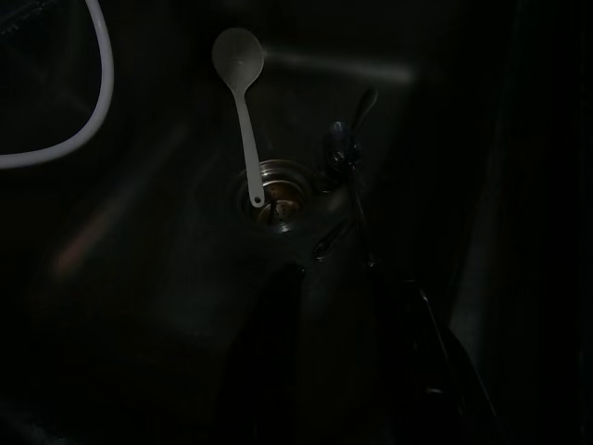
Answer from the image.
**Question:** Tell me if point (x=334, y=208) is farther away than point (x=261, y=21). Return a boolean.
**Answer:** false

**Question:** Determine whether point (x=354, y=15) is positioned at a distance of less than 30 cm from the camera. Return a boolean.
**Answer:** false

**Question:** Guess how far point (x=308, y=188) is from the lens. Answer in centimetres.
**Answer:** around 42.8 cm

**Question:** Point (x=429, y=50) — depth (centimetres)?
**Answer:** around 45.0 cm

